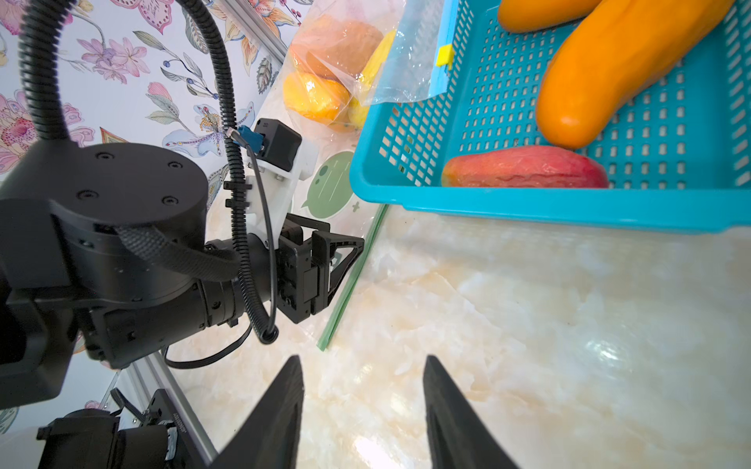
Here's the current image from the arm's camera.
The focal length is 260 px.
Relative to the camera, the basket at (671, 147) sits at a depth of 19.5 cm.
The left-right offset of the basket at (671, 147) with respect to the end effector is 22.6 cm to the right.
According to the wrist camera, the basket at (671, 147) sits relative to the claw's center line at 4.8 cm up.
